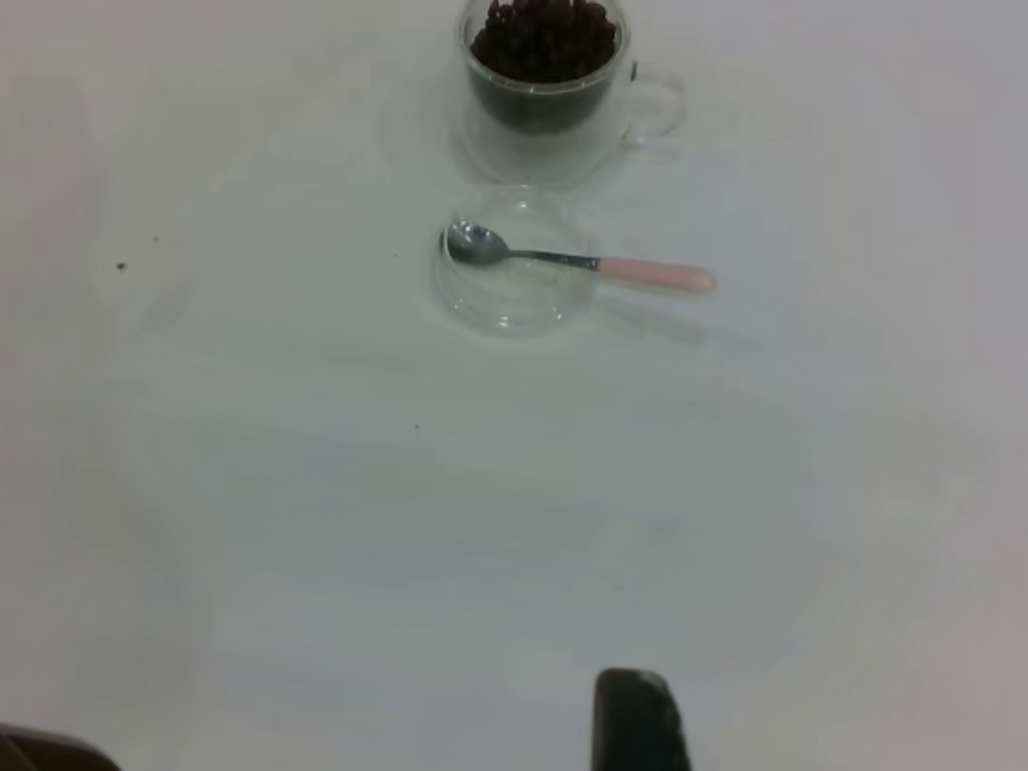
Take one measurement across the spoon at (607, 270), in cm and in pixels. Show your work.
Physical span ≈ 14.2 cm
Endpoints: (446, 239), (705, 290)
Apparent span = √((705 − 446)² + (290 − 239)²) = 264 px
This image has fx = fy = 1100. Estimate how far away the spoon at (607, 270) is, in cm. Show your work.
Depth = focal length × physical span ÷ apparent span = 1100 × 14.2 ÷ 264 = 59.2 cm
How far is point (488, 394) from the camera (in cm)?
55.9
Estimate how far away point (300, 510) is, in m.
0.531
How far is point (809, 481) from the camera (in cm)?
52.7
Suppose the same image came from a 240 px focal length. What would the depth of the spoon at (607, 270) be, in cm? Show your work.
Depth = focal length × physical span ÷ apparent span = 240 × 14.2 ÷ 264 = 12.9 cm
